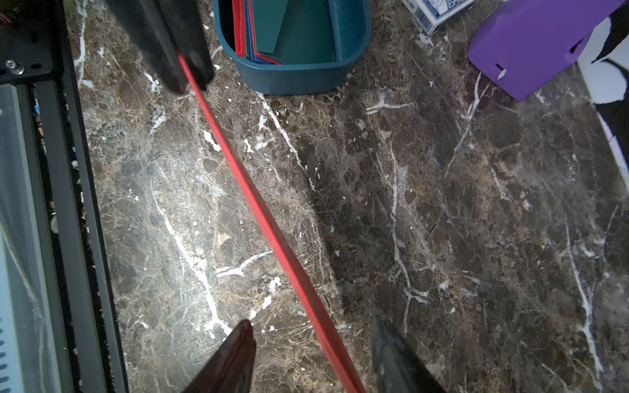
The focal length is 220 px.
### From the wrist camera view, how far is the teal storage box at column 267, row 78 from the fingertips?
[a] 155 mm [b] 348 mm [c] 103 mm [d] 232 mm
[d]

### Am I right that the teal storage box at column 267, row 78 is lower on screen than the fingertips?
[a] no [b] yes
[a]

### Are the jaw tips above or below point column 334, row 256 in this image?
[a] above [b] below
[b]

